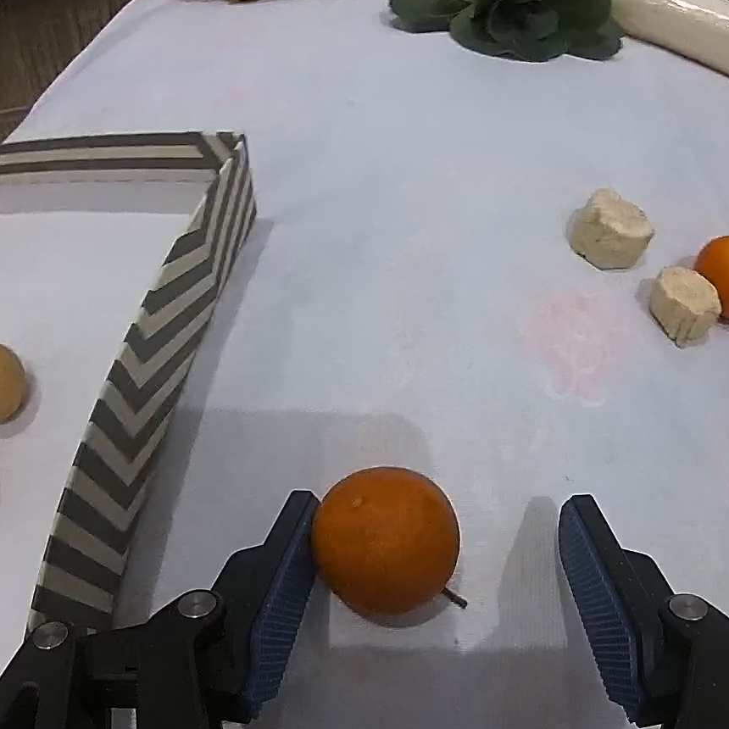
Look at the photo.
Could a parallel gripper set to 20 mm close around the orange near (383, 531)? Reply YES or NO.
=> NO.
Find the depth of the orange near (383, 531). Use mm. Tell me briefly.
=> Around 97 mm.
Checking: how far is the dark leafy vegetable near (538, 10) from my camera right now? Use mm. Tell me briefly.
=> The dark leafy vegetable near (538, 10) sits about 293 mm away.
